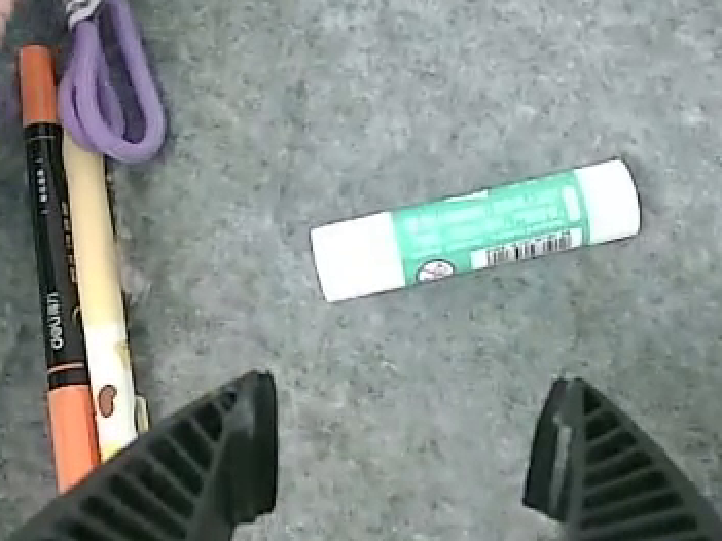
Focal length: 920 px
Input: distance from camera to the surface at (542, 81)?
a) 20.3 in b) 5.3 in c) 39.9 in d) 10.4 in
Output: d) 10.4 in
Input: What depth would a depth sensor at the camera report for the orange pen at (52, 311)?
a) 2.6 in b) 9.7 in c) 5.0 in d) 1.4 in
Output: b) 9.7 in
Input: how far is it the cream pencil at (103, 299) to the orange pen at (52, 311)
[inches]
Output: 0.5 in
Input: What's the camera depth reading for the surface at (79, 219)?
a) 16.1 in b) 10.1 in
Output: b) 10.1 in
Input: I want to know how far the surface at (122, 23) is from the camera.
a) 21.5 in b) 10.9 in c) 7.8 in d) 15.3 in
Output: b) 10.9 in
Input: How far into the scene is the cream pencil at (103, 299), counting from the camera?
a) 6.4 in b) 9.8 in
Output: b) 9.8 in
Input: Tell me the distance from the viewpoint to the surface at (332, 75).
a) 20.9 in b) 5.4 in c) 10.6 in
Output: c) 10.6 in
